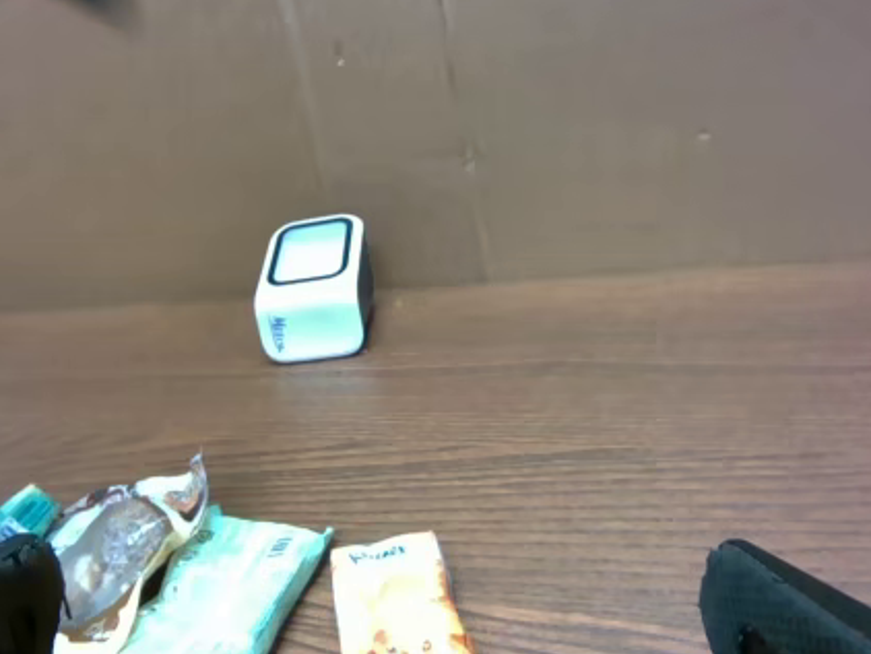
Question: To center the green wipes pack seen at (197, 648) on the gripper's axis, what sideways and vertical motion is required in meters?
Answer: left 0.081; down 0.172

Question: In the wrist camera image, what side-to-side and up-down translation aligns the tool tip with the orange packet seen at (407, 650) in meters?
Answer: right 0.008; down 0.155

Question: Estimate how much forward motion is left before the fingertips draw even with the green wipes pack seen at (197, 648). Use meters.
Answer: 0.129

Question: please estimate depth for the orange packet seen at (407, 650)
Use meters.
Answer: 0.263

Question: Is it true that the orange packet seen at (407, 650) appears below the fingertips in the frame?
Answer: yes

